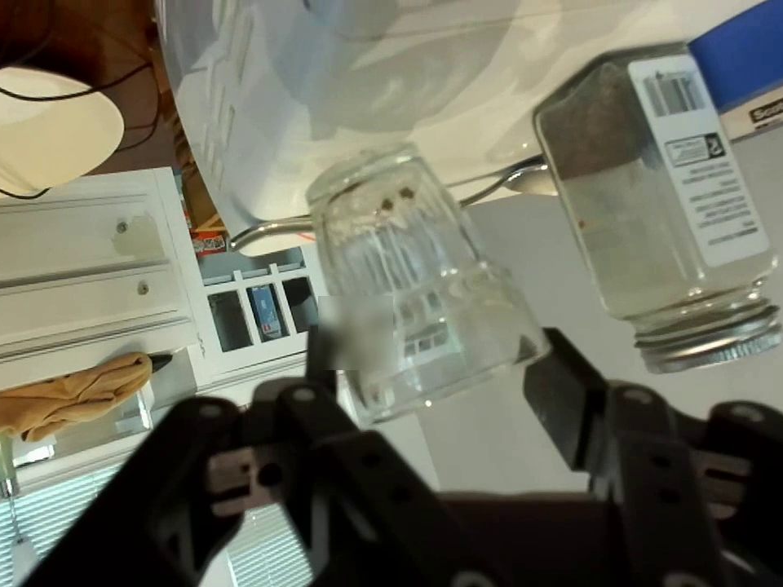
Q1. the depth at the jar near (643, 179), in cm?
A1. Approximately 19.0 cm.

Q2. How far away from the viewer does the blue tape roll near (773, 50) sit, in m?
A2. Approximately 0.192 m.

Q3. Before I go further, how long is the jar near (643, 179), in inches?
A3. Approximately 4.1 in.

